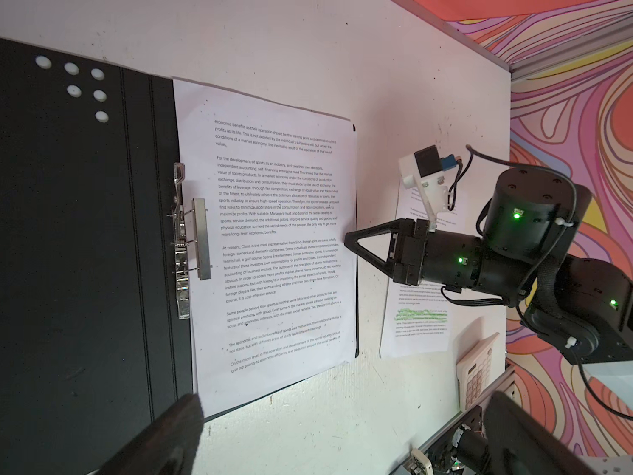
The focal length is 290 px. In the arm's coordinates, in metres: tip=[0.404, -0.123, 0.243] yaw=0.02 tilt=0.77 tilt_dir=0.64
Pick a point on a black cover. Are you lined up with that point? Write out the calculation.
Black cover: pixel (60, 347)
Going straight down, the gripper lands at: (187, 298)
Gap right in the picture ≈ -0.089 m
Gap up in the picture ≈ -0.024 m
Picture right, in the arm's axes = (cos(yaw), sin(yaw)) = (cos(0.02), sin(0.02)) = (1.000, 0.020)
Picture up, in the arm's axes = (-sin(yaw), cos(yaw)) = (-0.020, 1.000)
Move = gap right · picture right + gap up · picture up = -0.089 · (1.000, 0.020) + (-0.024) · (-0.020, 1.000) = (-0.089, -0.026) m
New position = tip + move = (0.404, -0.123) + (-0.089, -0.026) = (0.315, -0.149) m
Length of the move = √((-0.089)² + (-0.026)²) = 0.093 m
Lined up (within 0.02 m)? 0.093 ≥ 0.02, so no
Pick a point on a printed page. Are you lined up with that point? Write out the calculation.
Printed page: pixel (266, 156)
Going straight down, the gripper lands at: (187, 298)
Gap right in the picture ≈ 0.081 m
Gap up in the picture ≈ 0.136 m
Picture right, in the arm's axes = (cos(yaw), sin(yaw)) = (cos(0.02), sin(0.02)) = (1.000, 0.020)
Picture up, in the arm's axes = (-sin(yaw), cos(yaw)) = (-0.020, 1.000)
Move = gap right · picture right + gap up · picture up = 0.081 · (1.000, 0.020) + 0.136 · (-0.020, 1.000) = (0.078, 0.138) m
New position = tip + move = (0.404, -0.123) + (0.078, 0.138) = (0.482, 0.015) m
Length of the move = √(0.078² + 0.138²) = 0.159 m
Lined up (within 0.02 m)? 0.159 ≥ 0.02, so no
